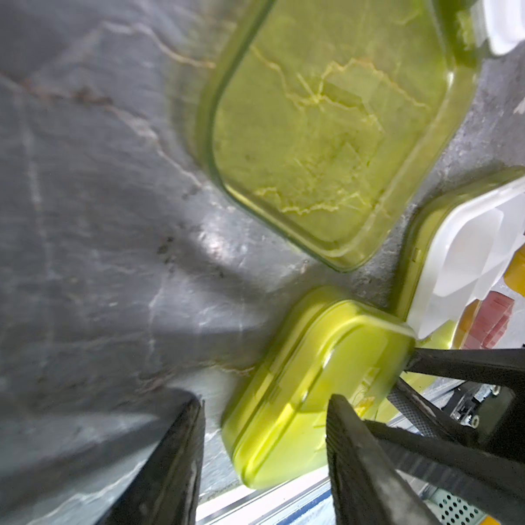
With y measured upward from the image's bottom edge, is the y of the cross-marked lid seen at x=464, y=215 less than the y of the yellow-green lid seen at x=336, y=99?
Yes.
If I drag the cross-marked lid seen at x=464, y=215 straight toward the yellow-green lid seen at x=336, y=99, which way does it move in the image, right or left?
Left.
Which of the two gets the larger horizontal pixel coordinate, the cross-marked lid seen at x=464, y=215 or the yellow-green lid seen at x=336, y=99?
The cross-marked lid.
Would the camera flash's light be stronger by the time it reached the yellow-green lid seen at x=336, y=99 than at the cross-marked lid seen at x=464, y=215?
Yes.
